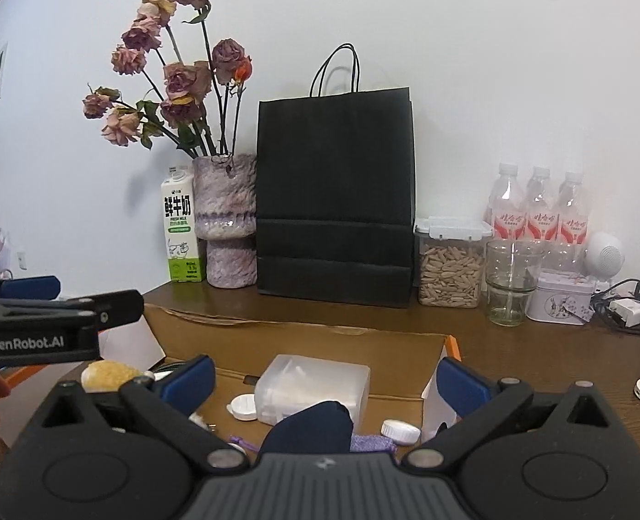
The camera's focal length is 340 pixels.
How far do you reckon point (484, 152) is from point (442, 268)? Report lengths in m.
around 0.227 meters
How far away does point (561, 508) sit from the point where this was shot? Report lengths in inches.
around 1.3 inches
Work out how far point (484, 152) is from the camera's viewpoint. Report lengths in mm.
around 519 millimeters
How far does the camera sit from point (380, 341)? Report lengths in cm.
around 27.9 centimeters
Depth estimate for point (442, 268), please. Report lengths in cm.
around 48.6 centimeters
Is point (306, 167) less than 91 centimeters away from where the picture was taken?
yes
